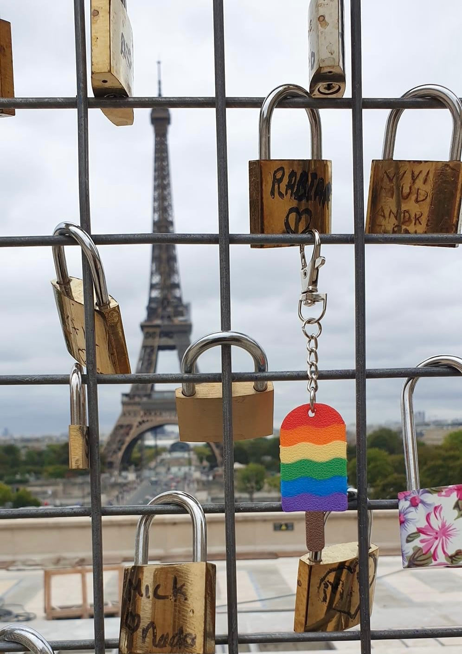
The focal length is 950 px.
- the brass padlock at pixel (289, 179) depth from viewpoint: 0.353 m.
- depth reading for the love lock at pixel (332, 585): 0.365 m.
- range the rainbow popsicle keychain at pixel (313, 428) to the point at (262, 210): 0.084 m.
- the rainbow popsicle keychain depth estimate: 0.354 m.
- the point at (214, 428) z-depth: 0.367 m.
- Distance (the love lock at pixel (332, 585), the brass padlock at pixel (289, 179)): 0.154 m.
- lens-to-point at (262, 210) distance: 0.358 m.
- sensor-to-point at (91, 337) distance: 0.359 m.
